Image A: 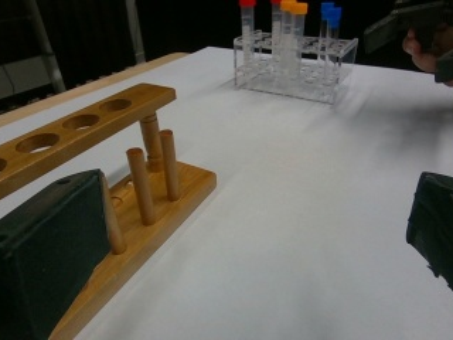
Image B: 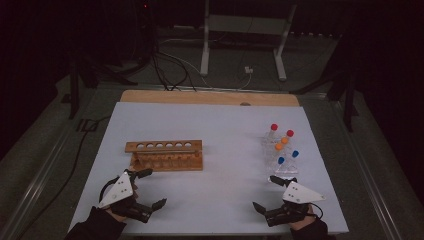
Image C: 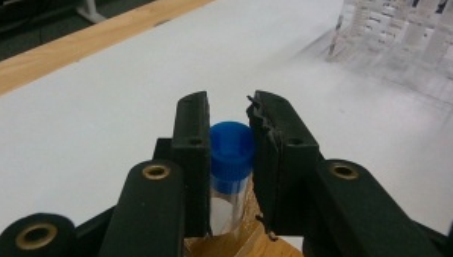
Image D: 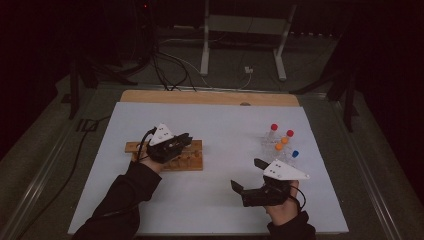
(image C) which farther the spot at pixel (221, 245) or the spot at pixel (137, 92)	the spot at pixel (137, 92)
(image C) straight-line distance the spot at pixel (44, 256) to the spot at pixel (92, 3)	181.2 centimeters
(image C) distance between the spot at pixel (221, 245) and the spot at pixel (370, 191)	5.6 centimeters
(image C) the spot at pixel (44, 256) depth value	5.2 centimeters
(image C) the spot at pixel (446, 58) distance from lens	31.3 centimeters
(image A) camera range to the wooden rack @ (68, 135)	17.7 centimeters
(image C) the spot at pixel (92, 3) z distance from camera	160.4 centimeters
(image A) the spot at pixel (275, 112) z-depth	40.0 centimeters
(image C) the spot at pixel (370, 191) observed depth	6.7 centimeters
